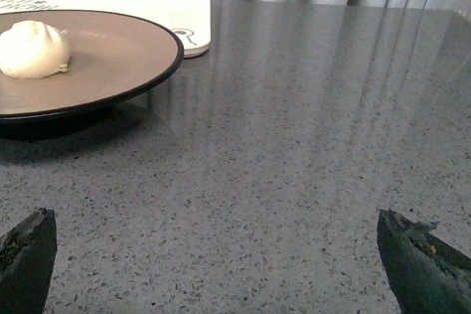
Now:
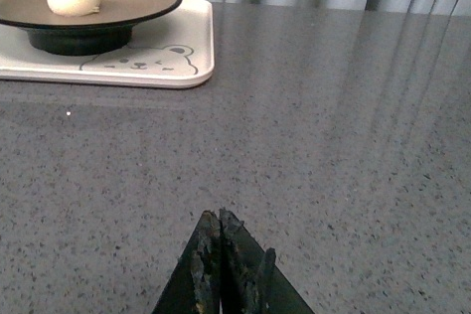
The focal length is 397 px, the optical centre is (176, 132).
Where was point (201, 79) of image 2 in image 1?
[199, 50]
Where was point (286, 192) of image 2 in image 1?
[264, 123]
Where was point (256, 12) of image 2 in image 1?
[250, 9]
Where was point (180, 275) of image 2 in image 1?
on the gripper
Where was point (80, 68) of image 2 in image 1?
hidden
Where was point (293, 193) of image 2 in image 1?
[269, 124]
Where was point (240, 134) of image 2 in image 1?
[230, 88]
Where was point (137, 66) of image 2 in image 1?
hidden
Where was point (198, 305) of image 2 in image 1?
on the gripper
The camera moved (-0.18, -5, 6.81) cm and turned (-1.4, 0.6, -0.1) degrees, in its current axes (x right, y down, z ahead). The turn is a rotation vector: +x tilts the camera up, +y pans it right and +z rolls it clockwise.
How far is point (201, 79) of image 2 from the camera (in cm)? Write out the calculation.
Match in image 1: (199, 50)
Lens distortion: small
Corrected for the turn = (199, 50) rotated by (1.4, -0.6, 0.1) degrees = (195, 40)
Shift in y = 40 - 79 = -39 px
Pixels from centre = 40 - 132 = -92 px
Depth = (focal length * move down - pixels from centre * move ahead) / shift = (397 * (-5) - (-92) * 6.81) / (-39) = (-1985 - (-626.52)) / (-39) = -1358.48 / (-39) = 34.8 cm
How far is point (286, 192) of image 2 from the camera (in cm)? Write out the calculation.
Match in image 1: (264, 123)
Lens distortion: small
Corrected for the turn = (264, 123) rotated by (1.4, -0.6, 0.1) degrees = (260, 113)
Shift in y = 113 - 192 = -79 px
Pixels from centre = 113 - 132 = -19 px
Depth = (focal length * move down - pixels from centre * move ahead) / shift = (397 * (-5) - (-19) * 6.81) / (-79) = (-1985 - (-129.39)) / (-79) = -1855.61 / (-79) = 23.5 cm
